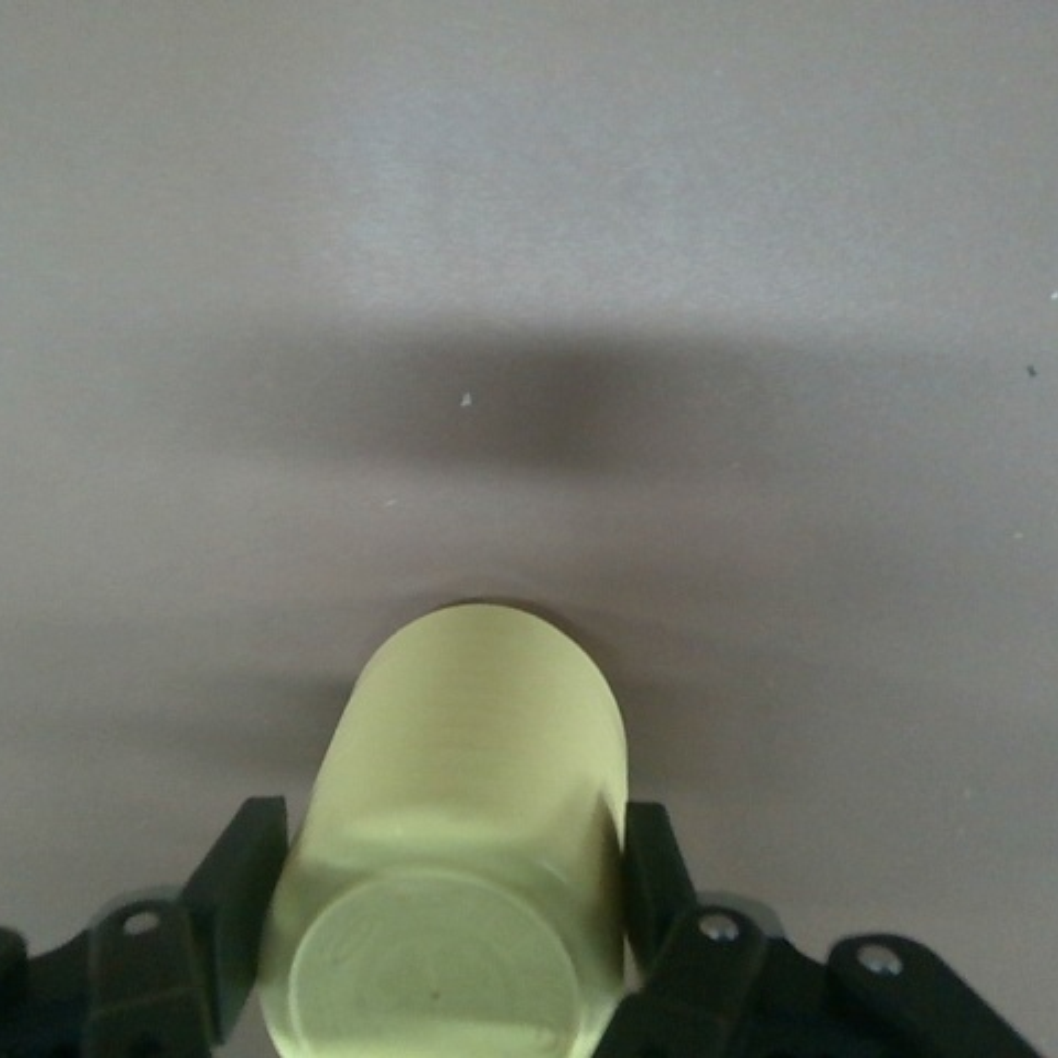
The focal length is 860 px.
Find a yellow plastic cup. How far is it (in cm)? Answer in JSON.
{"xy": [446, 915], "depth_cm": 11.7}
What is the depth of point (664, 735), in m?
0.214
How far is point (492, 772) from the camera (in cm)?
13.2
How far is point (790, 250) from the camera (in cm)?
18.7
